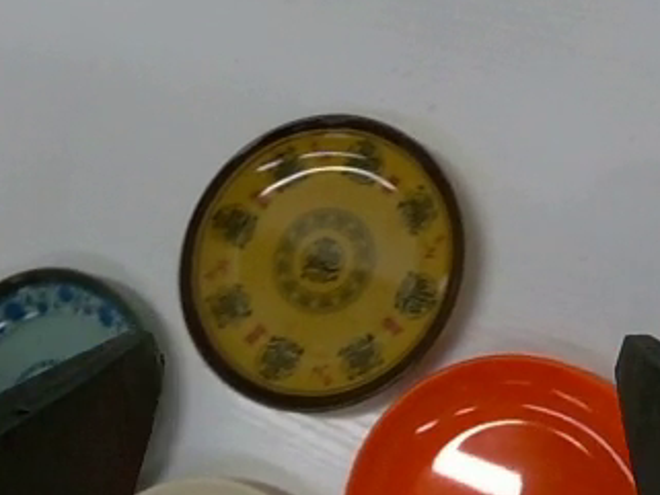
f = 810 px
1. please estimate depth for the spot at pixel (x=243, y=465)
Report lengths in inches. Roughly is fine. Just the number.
16
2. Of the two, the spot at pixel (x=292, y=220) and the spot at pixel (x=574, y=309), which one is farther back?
spot at pixel (x=292, y=220)
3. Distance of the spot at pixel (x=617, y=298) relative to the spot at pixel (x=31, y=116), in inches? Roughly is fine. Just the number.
15
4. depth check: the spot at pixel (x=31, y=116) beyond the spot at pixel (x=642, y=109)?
yep
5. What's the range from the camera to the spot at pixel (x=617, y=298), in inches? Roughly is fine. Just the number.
14
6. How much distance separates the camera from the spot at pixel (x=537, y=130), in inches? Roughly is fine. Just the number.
16
